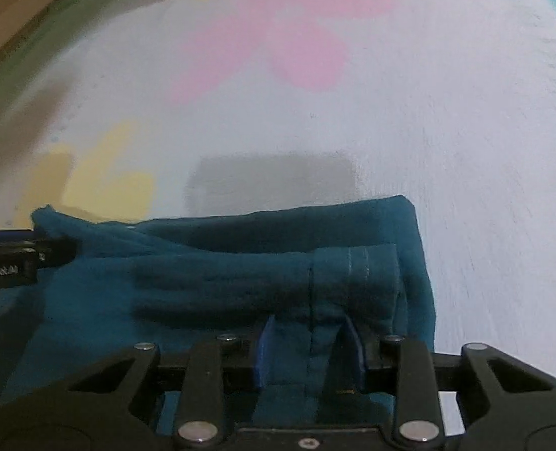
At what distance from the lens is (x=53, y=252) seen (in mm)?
196

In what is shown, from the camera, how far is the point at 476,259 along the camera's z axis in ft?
0.522

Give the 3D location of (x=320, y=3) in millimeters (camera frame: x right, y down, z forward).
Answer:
(40, -238, 355)

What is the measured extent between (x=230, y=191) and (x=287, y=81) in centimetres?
11.0

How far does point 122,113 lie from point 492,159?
0.330 metres

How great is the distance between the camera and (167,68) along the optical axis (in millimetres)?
373

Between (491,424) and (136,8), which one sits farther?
(136,8)

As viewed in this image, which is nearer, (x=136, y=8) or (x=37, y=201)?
(x=37, y=201)

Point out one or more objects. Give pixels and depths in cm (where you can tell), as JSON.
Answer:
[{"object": "bedspread", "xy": [482, 106], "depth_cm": 20.9}, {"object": "stitched hem band", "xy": [357, 272]}, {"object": "pants", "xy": [216, 277], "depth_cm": 16.0}]

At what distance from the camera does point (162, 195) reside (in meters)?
0.253

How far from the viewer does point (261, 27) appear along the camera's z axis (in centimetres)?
35.8

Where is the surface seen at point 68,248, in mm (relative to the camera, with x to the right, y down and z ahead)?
(-123, 12, 198)

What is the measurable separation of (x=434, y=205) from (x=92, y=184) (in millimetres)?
265

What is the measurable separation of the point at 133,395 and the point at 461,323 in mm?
134

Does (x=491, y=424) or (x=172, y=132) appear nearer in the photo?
(x=491, y=424)

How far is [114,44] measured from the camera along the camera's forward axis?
0.506 m

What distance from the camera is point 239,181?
0.235 metres

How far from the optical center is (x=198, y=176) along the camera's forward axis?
9.89 inches
